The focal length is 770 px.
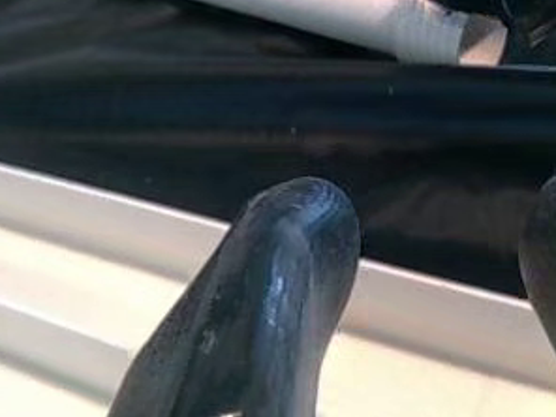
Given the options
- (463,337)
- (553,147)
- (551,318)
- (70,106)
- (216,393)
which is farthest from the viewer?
(70,106)

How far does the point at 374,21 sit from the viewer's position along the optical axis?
35.2 centimetres

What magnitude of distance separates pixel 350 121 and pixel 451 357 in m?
0.129

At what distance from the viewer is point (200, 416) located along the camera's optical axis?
0.062 m

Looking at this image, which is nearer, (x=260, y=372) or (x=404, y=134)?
(x=260, y=372)

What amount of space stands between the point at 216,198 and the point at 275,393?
24.8 cm

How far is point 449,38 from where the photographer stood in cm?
32.0

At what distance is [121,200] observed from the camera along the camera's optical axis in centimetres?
26.1

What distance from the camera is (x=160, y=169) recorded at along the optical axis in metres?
0.329

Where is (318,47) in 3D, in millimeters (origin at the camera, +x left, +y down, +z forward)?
(-21, -84, 392)

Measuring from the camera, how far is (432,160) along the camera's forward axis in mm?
295

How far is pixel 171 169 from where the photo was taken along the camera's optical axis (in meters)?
0.327

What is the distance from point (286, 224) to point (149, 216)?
0.178 metres

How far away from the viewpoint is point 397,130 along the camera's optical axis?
30.8 cm

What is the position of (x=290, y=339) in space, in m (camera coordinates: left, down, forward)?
(-0.001, 0.012, 0.070)

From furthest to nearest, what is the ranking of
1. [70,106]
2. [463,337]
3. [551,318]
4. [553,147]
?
[70,106]
[553,147]
[463,337]
[551,318]

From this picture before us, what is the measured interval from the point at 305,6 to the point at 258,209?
0.319 meters

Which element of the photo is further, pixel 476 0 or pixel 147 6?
pixel 147 6

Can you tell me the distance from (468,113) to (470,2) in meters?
0.045

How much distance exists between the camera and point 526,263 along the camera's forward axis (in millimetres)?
101

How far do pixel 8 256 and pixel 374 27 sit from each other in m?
0.186

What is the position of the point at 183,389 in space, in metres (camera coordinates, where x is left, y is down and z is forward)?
(0.007, 0.014, 0.064)
